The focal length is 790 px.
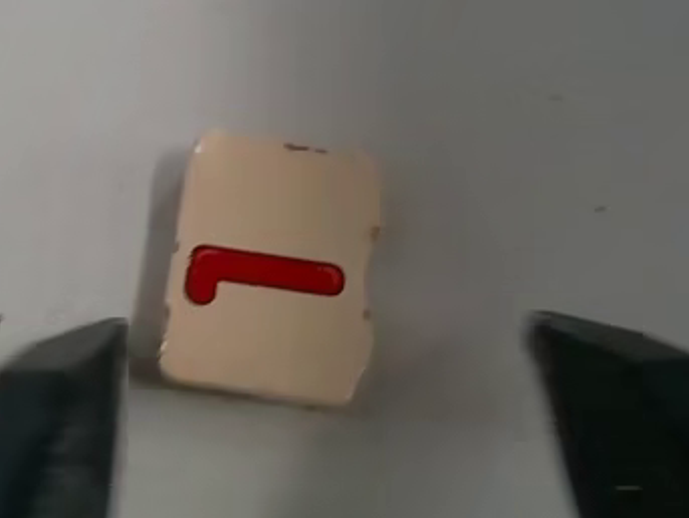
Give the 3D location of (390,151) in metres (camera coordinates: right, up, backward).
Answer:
(0.007, 0.016, -0.119)

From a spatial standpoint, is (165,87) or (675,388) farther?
(165,87)

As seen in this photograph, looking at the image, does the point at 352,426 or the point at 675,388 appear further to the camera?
the point at 352,426

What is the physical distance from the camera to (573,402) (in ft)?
0.286

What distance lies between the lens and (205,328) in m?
0.101

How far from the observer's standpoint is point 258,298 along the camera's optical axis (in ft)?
0.341

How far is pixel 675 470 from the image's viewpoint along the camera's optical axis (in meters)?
0.072

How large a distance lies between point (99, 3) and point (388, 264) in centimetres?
6.1

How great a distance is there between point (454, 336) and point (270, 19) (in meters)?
0.057

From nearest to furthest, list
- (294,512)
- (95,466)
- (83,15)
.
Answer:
(95,466), (294,512), (83,15)

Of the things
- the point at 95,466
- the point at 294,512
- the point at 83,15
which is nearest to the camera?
the point at 95,466

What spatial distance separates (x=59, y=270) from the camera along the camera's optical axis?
104 mm

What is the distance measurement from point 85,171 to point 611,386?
0.074 meters

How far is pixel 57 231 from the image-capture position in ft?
0.346

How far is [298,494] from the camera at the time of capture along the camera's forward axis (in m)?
0.099

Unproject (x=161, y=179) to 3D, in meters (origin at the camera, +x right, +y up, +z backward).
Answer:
(-0.026, 0.011, -0.111)

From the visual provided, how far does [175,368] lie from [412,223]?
4.0 centimetres

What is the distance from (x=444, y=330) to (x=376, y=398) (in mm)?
14

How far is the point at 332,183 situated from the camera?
0.112m

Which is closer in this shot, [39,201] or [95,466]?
[95,466]

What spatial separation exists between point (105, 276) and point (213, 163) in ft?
0.071

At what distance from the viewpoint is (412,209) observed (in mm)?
117

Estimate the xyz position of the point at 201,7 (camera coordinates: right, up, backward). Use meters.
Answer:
(-0.023, 0.040, -0.123)
